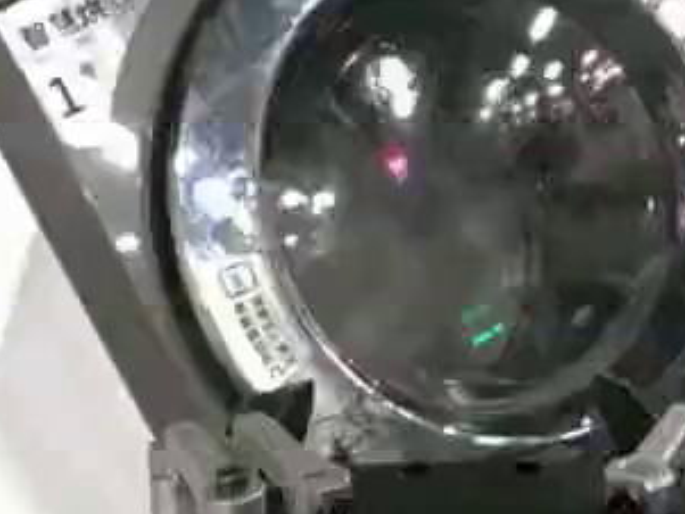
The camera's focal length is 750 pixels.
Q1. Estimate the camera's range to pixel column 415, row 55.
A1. 672 mm

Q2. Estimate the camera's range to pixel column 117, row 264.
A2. 578 mm

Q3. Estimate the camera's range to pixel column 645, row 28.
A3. 639 mm

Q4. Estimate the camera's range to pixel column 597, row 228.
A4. 677 mm

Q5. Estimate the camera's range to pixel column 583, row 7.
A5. 652 mm

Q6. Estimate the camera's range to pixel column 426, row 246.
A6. 666 mm

